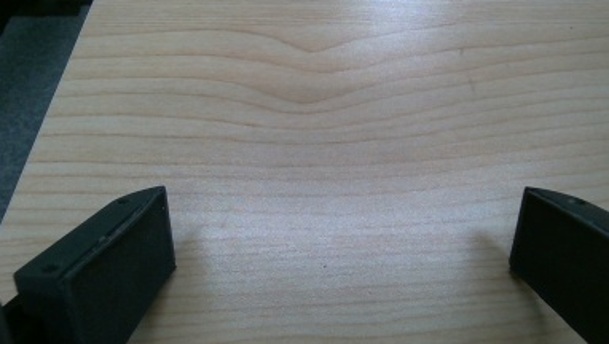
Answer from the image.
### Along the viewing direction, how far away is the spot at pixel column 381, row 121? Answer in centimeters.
11.7 cm

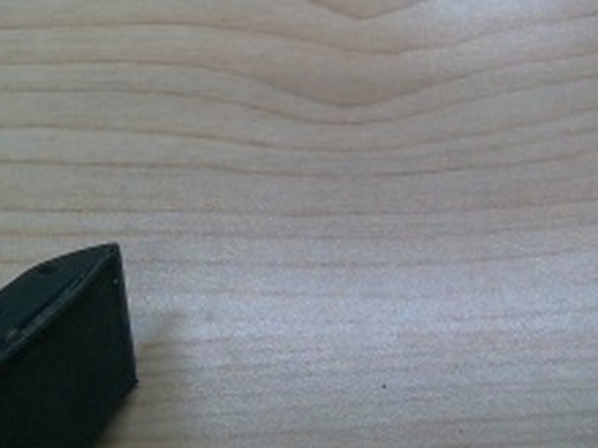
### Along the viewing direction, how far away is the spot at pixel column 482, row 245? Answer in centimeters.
10.3 cm

